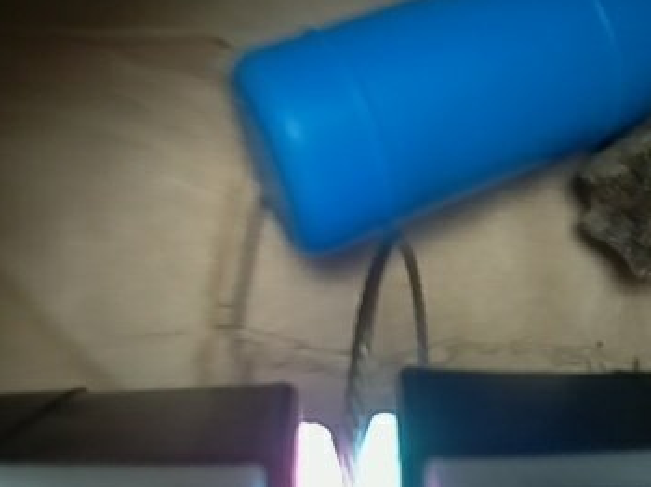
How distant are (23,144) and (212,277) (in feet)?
0.136

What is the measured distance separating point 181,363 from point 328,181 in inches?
1.78

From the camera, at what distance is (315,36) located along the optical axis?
0.089 metres

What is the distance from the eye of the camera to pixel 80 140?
0.355ft

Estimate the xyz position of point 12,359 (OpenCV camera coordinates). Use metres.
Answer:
(-0.054, 0.020, 0.105)

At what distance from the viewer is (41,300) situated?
106mm

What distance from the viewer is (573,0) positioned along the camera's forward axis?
0.091 m

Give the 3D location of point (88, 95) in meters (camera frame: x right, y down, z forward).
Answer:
(-0.043, -0.027, 0.108)

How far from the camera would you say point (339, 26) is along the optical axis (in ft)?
0.296

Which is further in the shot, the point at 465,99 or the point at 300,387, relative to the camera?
the point at 300,387

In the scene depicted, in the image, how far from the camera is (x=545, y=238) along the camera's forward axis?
117 mm

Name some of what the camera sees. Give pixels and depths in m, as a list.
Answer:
- blue bottle [493, 90]: 0.089 m

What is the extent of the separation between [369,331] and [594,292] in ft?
0.146

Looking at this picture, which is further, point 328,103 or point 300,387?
point 300,387

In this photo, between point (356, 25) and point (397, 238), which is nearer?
point (356, 25)

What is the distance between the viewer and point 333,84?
0.275 ft

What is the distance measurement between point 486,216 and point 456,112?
0.034 m

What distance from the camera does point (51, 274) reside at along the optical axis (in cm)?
10.7
